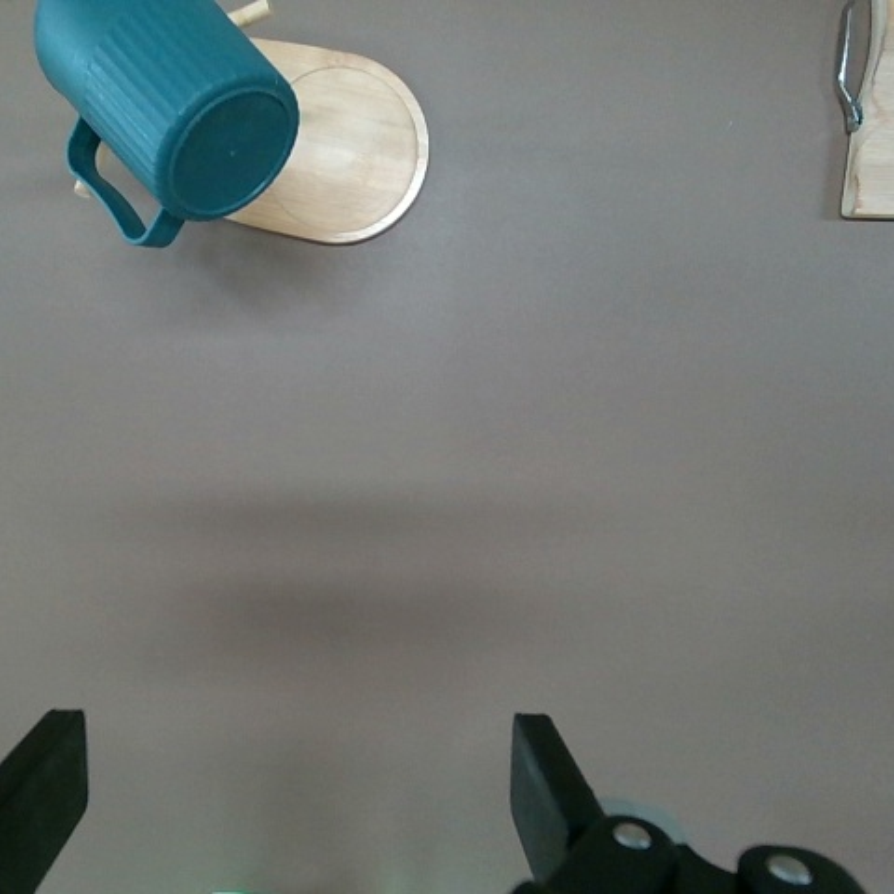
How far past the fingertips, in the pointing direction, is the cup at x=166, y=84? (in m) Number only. 0.140
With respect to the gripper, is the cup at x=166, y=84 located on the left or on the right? left
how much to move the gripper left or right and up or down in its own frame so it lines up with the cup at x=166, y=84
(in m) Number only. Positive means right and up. -0.062, 0.198
